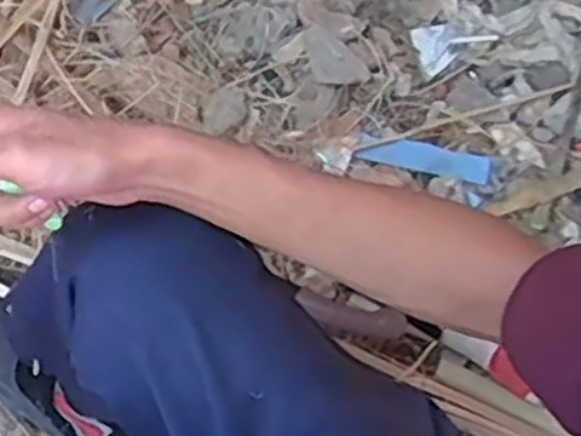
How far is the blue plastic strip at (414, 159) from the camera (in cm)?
118.9
